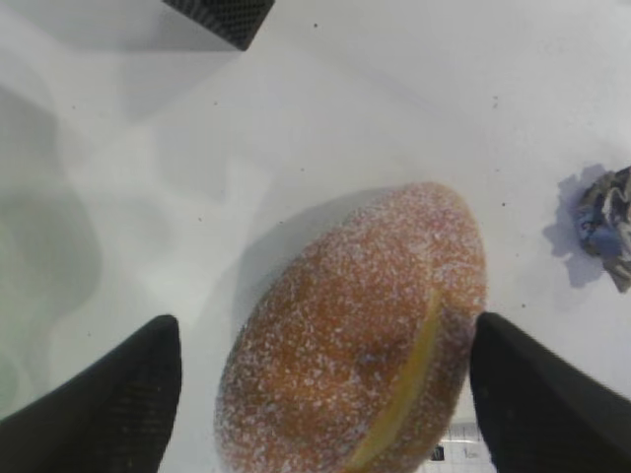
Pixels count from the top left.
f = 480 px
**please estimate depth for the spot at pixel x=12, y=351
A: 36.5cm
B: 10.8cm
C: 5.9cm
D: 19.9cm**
D

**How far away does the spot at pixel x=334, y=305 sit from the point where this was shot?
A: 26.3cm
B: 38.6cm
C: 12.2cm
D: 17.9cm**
C

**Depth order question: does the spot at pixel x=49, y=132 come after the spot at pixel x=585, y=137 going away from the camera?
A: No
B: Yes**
B

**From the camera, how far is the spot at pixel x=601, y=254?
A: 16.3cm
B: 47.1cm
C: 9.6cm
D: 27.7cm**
A

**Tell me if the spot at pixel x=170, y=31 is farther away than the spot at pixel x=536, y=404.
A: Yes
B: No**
A

